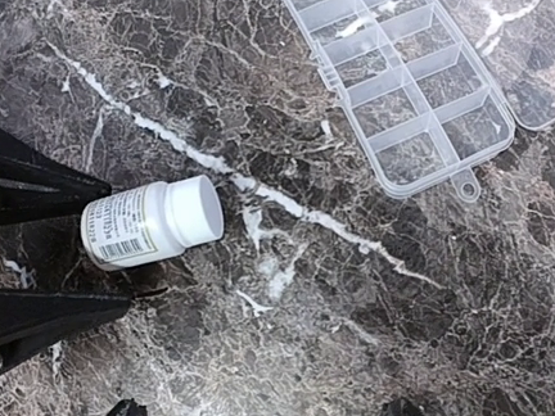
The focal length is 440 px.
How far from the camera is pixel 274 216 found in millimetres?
198

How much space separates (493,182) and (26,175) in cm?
20.4

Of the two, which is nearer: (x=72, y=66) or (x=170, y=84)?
(x=170, y=84)

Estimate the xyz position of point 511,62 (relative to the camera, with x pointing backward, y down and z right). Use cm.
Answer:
(-19.0, -7.2, 11.7)

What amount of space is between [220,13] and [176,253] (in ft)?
0.46

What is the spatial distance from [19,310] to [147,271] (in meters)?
0.07

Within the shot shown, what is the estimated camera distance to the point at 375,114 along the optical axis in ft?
0.65

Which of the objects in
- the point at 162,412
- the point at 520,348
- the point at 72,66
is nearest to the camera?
the point at 520,348

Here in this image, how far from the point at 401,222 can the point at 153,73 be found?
0.506ft

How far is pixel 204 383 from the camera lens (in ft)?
0.61

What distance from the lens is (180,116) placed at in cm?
22.1

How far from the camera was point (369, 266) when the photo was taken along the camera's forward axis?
184 millimetres

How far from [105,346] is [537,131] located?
232mm

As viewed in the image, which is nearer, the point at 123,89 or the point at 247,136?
the point at 247,136

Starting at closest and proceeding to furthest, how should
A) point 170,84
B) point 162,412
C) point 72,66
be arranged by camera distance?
point 162,412, point 170,84, point 72,66

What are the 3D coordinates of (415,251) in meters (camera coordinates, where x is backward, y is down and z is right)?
(-0.181, 0.018, 0.059)

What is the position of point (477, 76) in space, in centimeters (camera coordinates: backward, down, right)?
(-19.0, -6.2, 9.6)

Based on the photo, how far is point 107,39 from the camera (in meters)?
0.25

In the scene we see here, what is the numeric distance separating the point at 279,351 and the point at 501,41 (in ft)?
0.61

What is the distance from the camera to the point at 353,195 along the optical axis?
0.19 metres

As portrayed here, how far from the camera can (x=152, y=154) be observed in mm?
219

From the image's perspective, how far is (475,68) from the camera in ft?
0.59

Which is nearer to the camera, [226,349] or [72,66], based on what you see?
[226,349]
